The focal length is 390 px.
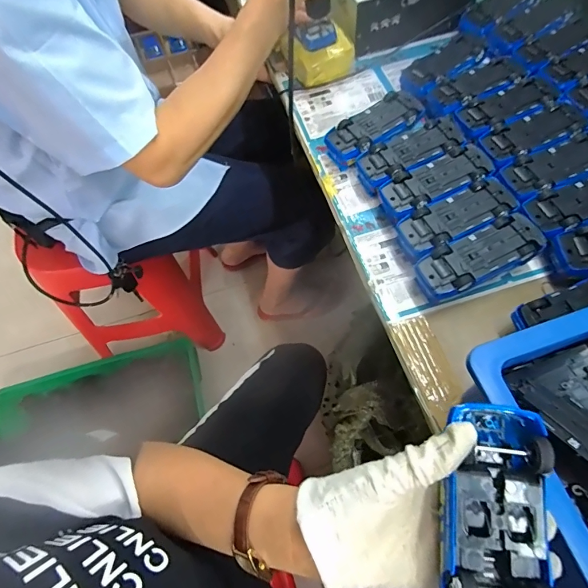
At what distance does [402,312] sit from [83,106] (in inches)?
15.59

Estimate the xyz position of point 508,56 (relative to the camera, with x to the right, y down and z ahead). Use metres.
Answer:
(0.290, -0.321, 0.536)

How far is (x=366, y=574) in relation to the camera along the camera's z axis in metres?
0.228

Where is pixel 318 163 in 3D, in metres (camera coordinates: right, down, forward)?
(0.033, -0.176, 0.533)

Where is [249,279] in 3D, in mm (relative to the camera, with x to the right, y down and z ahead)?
(-143, -46, 1269)

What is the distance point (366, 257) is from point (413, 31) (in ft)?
1.305

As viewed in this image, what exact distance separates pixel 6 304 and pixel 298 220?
1106mm

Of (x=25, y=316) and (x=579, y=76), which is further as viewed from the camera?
(x=25, y=316)

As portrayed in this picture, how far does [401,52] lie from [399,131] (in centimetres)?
19.8

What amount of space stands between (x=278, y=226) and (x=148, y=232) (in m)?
0.258

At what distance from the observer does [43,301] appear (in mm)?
1290

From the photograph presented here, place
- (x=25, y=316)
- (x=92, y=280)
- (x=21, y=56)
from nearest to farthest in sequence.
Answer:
(x=21, y=56)
(x=92, y=280)
(x=25, y=316)

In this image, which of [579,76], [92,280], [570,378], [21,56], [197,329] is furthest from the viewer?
[197,329]

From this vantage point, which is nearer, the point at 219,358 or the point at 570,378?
the point at 570,378

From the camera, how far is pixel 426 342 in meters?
0.413

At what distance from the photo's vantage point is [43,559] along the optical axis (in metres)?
0.212

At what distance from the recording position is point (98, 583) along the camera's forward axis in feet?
0.723

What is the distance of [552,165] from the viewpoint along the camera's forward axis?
1.477 ft

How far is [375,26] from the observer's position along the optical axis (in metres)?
0.590

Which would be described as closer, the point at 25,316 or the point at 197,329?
the point at 197,329

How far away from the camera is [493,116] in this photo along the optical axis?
0.489 meters

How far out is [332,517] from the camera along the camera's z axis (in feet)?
0.721

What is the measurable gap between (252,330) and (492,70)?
87.6 cm
